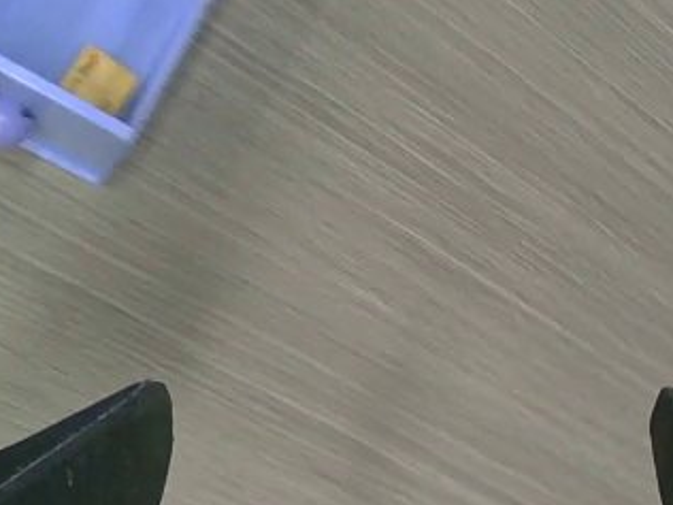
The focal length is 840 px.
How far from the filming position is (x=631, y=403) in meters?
0.396

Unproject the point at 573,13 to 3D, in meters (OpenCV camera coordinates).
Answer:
(0.119, -0.119, 0.413)

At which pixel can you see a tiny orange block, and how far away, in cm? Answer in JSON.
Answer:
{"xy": [101, 71], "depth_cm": 31.5}

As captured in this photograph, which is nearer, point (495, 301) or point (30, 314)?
point (30, 314)

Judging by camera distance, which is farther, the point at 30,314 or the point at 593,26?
the point at 593,26

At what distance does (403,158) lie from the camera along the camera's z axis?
37.1 centimetres

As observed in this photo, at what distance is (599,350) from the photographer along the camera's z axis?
0.394m

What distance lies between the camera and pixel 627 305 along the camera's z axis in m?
0.402

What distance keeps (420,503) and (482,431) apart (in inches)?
1.70

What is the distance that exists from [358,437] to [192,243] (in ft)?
0.343

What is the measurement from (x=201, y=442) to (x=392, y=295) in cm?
10.1

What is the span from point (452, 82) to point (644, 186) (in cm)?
11.6

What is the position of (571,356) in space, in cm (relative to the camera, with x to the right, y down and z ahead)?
(11.3, 5.0, 38.8)

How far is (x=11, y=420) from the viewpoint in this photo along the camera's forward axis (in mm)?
306

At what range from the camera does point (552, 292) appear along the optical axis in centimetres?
38.9

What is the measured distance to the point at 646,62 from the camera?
42.5 cm

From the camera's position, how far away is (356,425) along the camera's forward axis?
34.8 centimetres

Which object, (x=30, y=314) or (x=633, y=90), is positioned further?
(x=633, y=90)
